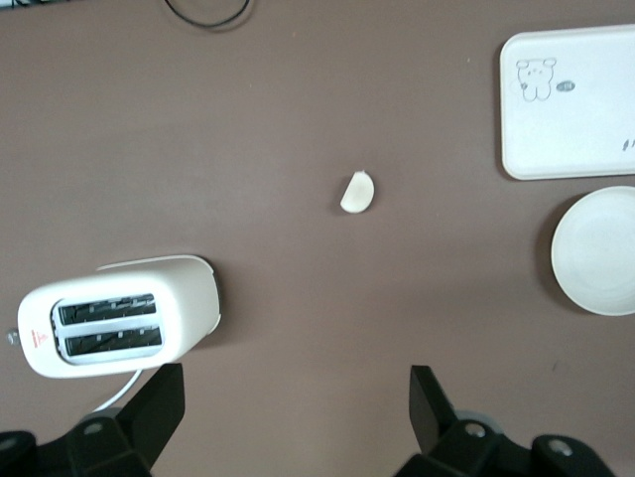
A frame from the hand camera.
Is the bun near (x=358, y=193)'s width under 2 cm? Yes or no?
No
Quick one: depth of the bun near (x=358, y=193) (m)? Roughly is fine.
Depth: 0.59 m.
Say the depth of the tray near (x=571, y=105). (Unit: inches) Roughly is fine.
Depth: 23 in.
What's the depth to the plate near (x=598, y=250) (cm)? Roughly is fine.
Approximately 61 cm.
